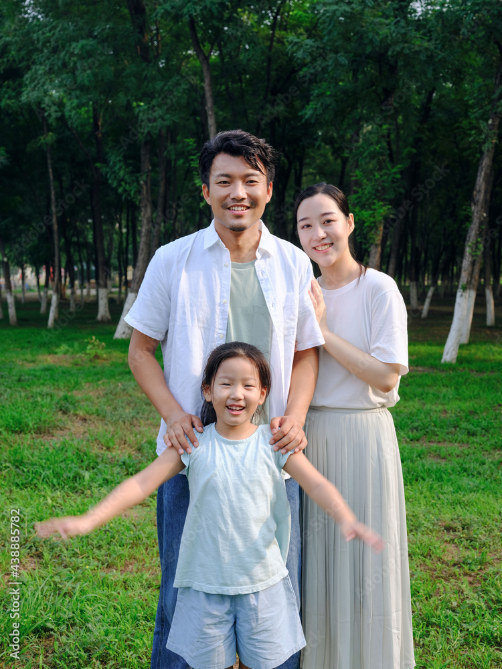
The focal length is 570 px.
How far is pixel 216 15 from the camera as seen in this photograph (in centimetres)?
1246

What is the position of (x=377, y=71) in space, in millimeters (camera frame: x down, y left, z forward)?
(-6290, -3029, 13680)

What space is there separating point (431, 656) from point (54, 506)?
10.1 ft

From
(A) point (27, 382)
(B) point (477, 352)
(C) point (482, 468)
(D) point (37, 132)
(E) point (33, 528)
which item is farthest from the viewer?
(D) point (37, 132)

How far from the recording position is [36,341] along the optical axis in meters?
15.5

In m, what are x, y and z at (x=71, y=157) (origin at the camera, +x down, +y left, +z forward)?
(-6.95, 7.03, 22.50)

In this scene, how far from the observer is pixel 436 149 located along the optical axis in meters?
19.8

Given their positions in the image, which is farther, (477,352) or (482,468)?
(477,352)

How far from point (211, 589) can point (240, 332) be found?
90 centimetres

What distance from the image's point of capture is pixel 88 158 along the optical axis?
62.5 feet

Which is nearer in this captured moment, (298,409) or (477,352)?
(298,409)

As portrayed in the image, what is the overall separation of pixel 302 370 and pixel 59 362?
35.3 feet

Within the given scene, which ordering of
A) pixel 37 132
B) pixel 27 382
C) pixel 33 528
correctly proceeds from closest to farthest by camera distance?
1. pixel 33 528
2. pixel 27 382
3. pixel 37 132

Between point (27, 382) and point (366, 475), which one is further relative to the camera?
point (27, 382)

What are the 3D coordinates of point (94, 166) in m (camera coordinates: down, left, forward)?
(-6.00, 5.59, 20.48)

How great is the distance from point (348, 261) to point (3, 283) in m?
65.8

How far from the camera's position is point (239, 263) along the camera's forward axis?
7.09 ft

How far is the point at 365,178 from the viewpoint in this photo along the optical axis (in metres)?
14.0

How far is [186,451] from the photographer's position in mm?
1987

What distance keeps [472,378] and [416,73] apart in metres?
7.39

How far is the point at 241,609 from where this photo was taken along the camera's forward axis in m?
1.96

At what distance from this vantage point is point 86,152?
1862cm

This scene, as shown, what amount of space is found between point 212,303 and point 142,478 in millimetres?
656
